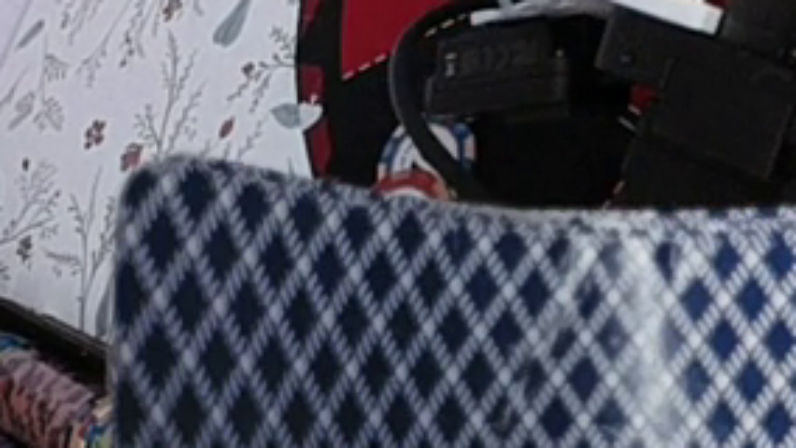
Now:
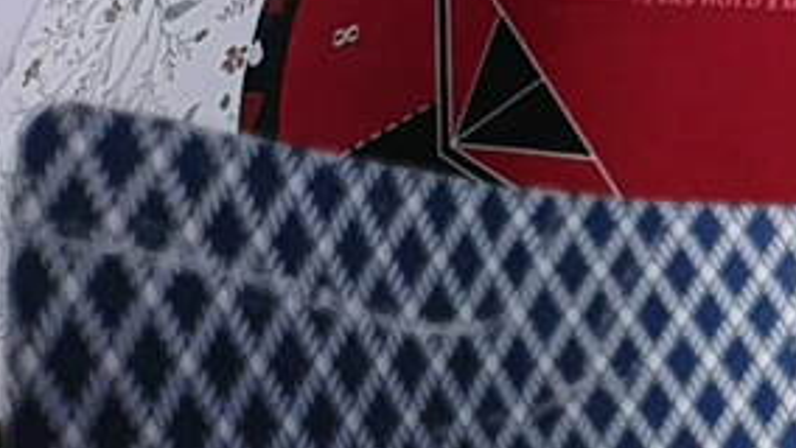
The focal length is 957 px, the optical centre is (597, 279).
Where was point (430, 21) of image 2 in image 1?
out of view
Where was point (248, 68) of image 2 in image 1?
out of view
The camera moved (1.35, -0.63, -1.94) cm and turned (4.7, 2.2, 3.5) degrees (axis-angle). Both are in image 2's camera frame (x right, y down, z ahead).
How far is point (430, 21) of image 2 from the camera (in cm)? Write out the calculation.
Match in image 1: out of view, so can't triangulate
Depth by eye ≈ 38.0 cm
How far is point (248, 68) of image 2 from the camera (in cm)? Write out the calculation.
Match in image 1: out of view, so can't triangulate
Depth by eye ≈ 41.9 cm
